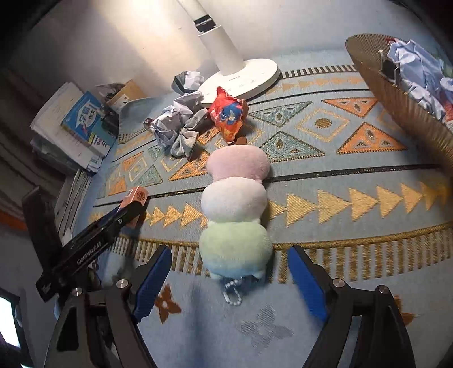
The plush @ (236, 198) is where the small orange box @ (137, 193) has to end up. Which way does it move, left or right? Right
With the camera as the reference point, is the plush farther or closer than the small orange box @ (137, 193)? Closer
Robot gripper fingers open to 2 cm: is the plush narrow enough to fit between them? Nope
